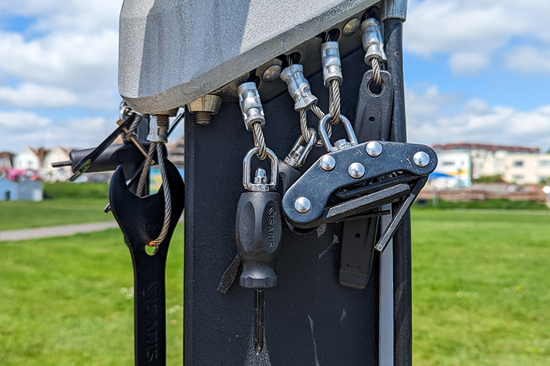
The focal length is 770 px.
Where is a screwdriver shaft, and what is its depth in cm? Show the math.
Location: (258, 321)
Opposite edges: (258, 290), (258, 354)
Size in pixels = 354 − 290 = 64 px
Physical size ≈ 4.2 cm
Distance from the camera = focal length × physical size / size in pixels = 770 × 4.2 / 64 = 50.5 cm
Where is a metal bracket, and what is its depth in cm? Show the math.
Location: (344, 177)
Opposite edges: (282, 204), (426, 146)
Size in pixels = √((426 − 282)² + (204 − 146)²) = 155 px
Physical size ≈ 9.8 cm
Distance from the camera = focal length × physical size / size in pixels = 770 × 9.8 / 155 = 48.7 cm
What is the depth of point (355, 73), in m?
0.56
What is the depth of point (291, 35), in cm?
50.1
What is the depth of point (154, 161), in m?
0.60
